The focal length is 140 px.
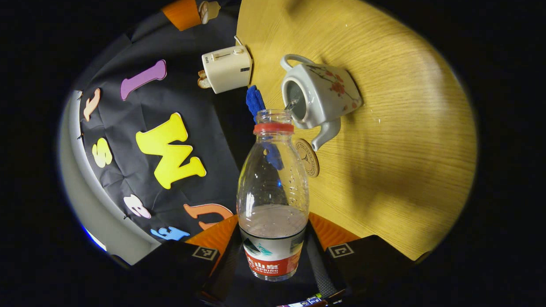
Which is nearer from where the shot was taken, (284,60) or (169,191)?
(284,60)

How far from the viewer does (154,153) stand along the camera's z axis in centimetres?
47.3

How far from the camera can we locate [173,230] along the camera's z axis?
0.596 meters

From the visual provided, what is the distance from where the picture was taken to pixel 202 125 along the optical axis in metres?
0.508

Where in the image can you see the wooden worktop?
(402,140)

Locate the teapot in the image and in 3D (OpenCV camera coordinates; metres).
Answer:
(320, 96), at (0.034, -0.047, 0.090)

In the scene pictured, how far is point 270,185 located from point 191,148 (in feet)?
1.813

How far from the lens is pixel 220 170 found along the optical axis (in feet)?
1.867

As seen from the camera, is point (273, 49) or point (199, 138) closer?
point (273, 49)

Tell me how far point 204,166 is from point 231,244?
54.2 cm

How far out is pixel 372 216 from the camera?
0.132 metres

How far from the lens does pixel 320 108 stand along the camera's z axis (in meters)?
0.094

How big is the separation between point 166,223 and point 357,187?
0.996 metres

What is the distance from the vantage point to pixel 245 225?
0.090 m

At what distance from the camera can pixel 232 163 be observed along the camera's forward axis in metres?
0.571

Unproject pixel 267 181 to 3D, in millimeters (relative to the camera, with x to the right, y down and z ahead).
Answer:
(-3, 21, 88)

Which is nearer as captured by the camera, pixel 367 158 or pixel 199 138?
pixel 367 158

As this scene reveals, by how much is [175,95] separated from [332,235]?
684mm

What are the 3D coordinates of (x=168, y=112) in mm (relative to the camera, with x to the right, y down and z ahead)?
(-450, -202, 451)
